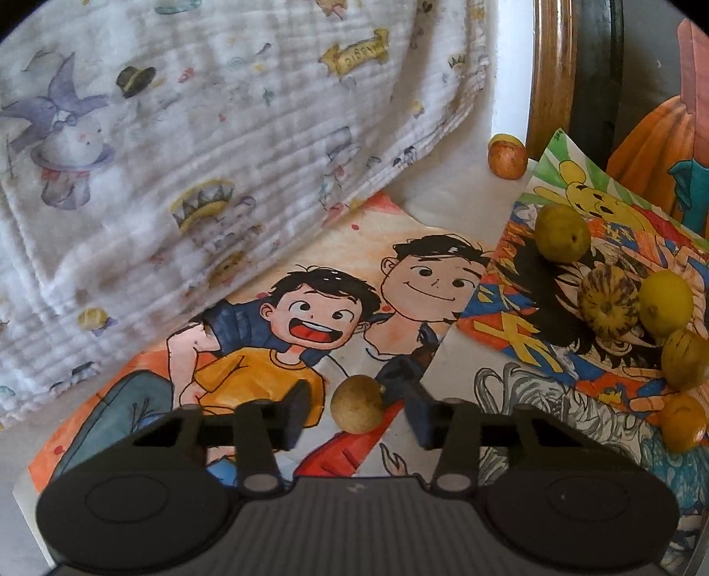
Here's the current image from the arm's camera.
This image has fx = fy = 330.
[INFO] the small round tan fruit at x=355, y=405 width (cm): 2.5
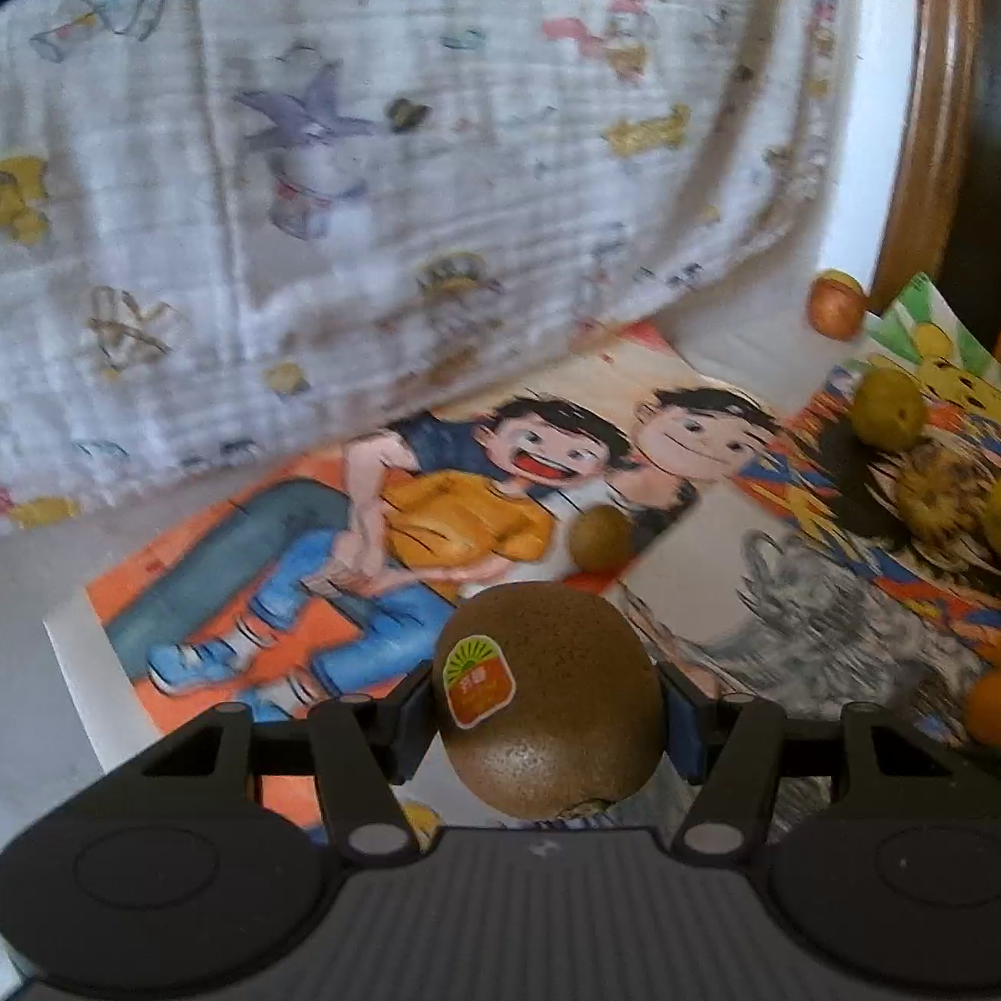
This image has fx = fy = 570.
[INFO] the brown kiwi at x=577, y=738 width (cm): 5.0
